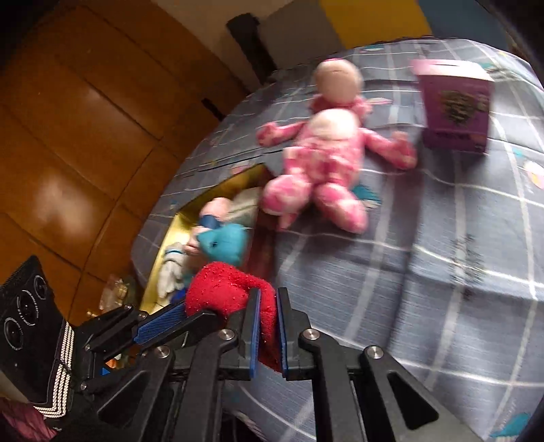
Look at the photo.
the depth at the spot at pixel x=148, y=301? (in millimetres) The camera is 365 millimetres from the spot at pixel x=148, y=301.
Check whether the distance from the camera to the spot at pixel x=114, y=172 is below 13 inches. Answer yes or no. No
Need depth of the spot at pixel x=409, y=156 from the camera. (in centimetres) Roughly 19.6 centimetres.
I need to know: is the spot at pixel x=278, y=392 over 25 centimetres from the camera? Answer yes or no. No
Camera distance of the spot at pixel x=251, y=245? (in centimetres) I'd say 23.8 centimetres.
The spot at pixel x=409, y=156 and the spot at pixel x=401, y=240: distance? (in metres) Best guess: 0.107 metres.
